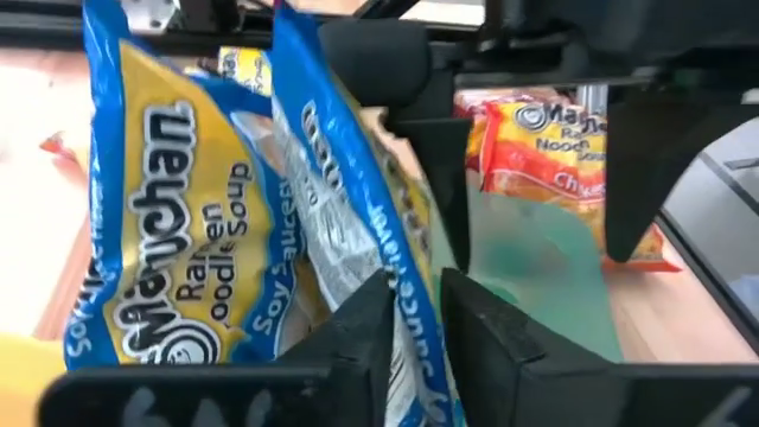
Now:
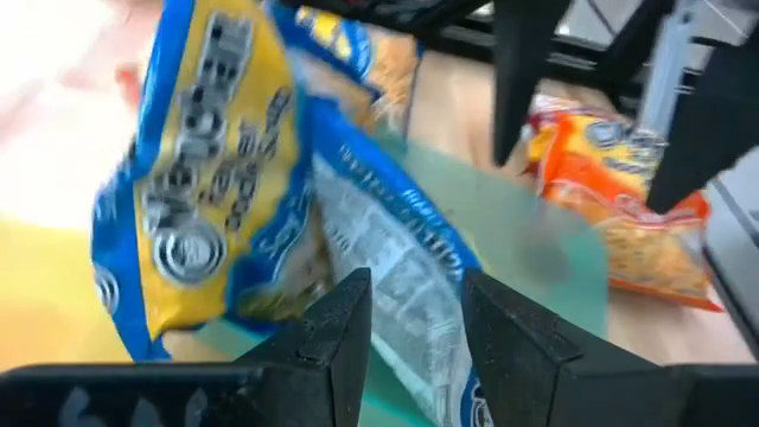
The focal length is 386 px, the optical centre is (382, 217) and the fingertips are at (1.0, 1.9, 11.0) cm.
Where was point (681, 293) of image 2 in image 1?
[638, 260]
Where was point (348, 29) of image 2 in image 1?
[269, 56]
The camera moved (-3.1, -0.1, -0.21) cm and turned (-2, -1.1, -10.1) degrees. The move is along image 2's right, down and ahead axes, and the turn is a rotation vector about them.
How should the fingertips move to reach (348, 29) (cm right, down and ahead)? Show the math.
Match in image 1: (269, 56)
Lens distortion: small
Without the rotation = (269, 56) rotated by (2, 1.1, 10.1) degrees = (307, 24)
Disparity in x = 307 - 348 = -41 px
Pixels from centre = 307 - 382 = -75 px
Depth = (focal length · move right - pixels from centre · move ahead) / disparity = (386 · (-3.1) - (-75) · (-0.21)) / (-41) = (-1196.6 - 15.75) / (-41) = -1212.35 / (-41) = 29.6 cm
Right of the camera = (x - centre x) · depth / focal length = (348 - 382) · 29.6 / 386 = -2.6 cm
Down from the camera = (y - centre y) · depth / focal length = (29 - 217) · 29.6 / 386 = -14.4 cm
Offset = (right, down, depth) - fingertips = (-2.6, -14.4, 29.6) - (1.0, 1.9, 11.0) = (-3.6, -16.3, 18.6) cm
Between the fingers? no
